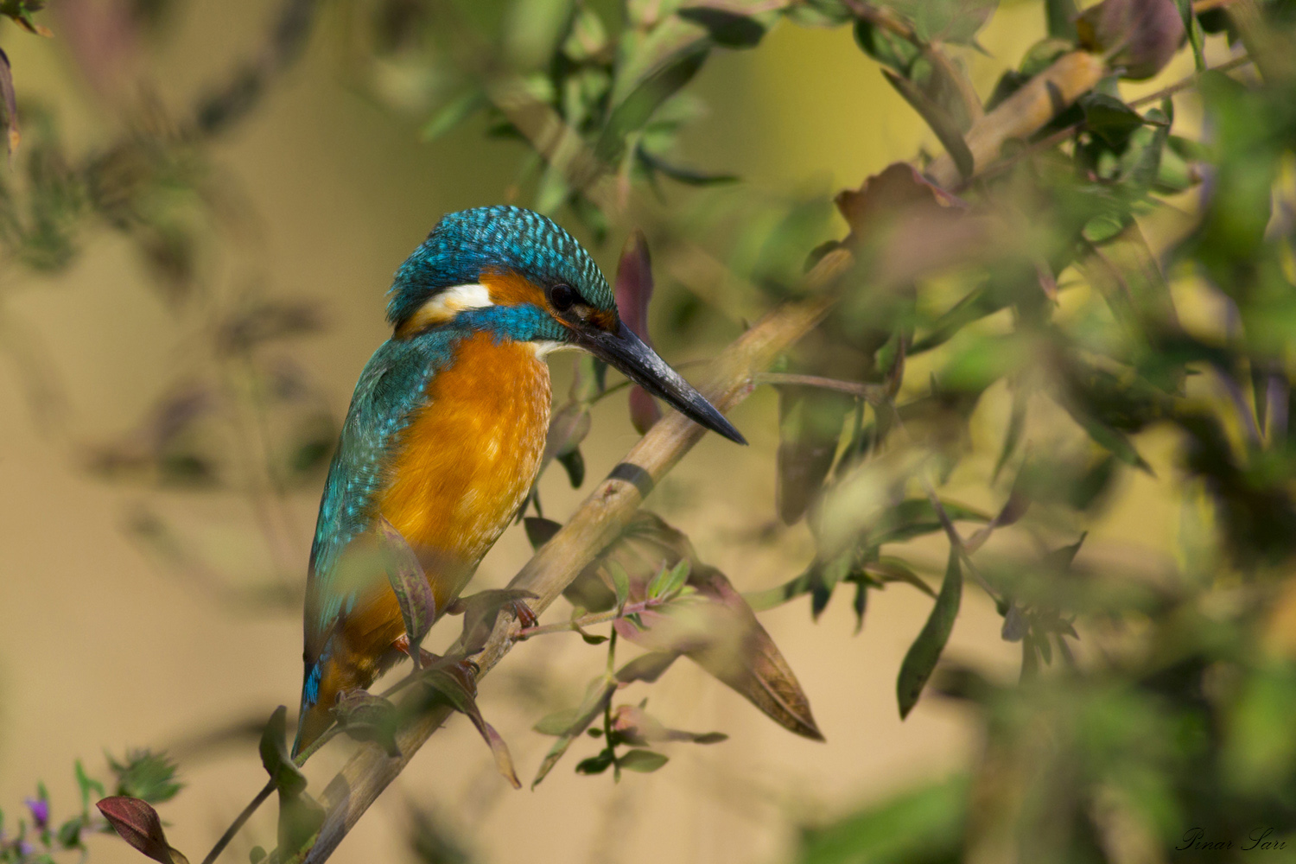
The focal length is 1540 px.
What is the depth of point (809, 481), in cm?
24.4
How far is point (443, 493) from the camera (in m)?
0.292
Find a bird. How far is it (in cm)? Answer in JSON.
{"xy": [453, 428], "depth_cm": 29.4}
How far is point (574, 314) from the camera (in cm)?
29.6
